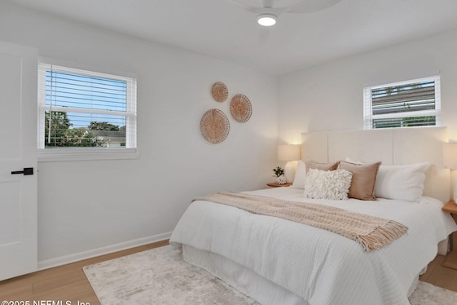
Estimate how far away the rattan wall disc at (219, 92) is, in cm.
418.8
